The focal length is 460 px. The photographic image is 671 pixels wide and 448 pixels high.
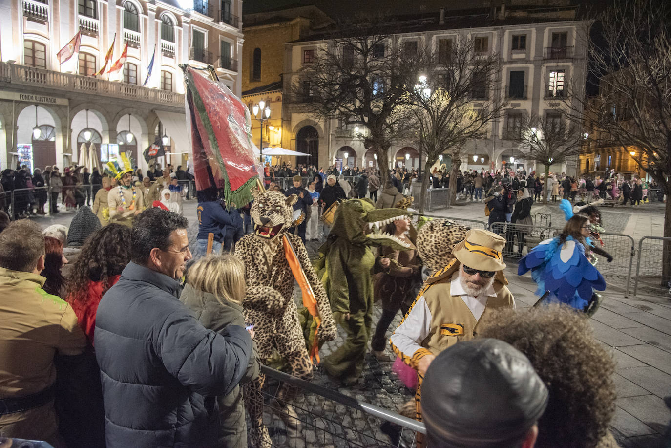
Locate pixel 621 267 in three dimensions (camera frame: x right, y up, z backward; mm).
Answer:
(6032, -915, -9617)

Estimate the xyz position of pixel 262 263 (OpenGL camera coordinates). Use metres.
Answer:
(-0.56, -0.30, -3.47)

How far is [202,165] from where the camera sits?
5.66 m

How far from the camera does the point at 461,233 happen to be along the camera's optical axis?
121 inches

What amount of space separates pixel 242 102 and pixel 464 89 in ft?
36.3

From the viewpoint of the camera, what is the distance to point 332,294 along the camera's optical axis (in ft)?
13.4

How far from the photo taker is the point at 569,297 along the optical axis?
13.1 ft

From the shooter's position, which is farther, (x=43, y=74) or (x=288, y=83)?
(x=288, y=83)

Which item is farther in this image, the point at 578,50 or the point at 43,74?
the point at 578,50

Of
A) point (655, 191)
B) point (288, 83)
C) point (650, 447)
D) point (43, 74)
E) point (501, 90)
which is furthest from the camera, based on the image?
point (288, 83)

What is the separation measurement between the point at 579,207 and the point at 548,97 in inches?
1495

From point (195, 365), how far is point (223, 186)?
476cm

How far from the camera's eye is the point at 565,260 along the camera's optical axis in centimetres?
412

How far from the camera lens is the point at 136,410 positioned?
5.97 feet

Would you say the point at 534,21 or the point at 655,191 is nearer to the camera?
the point at 655,191

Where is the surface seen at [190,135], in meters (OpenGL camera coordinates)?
(-1.71, 1.04, -5.39)

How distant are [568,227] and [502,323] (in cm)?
349

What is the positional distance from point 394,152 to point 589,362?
45450 mm

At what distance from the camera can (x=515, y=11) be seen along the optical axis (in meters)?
42.3

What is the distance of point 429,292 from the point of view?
2.54 m

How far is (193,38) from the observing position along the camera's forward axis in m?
33.3

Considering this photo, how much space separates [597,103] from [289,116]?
38.7 metres

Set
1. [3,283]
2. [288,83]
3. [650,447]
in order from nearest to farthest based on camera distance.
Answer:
1. [3,283]
2. [650,447]
3. [288,83]
